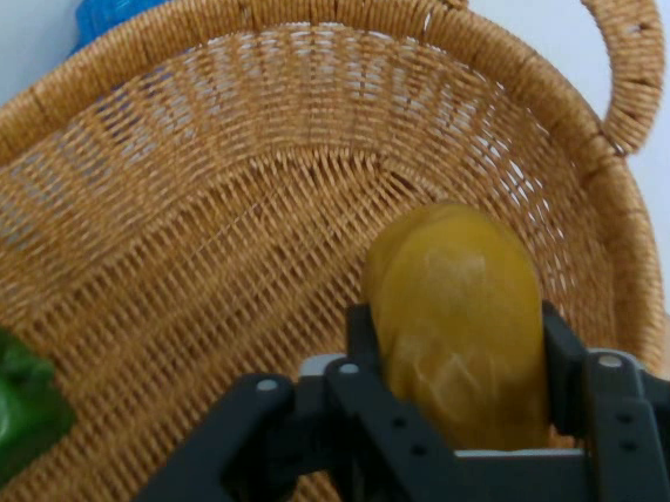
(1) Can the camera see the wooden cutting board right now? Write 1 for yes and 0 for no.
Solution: 0
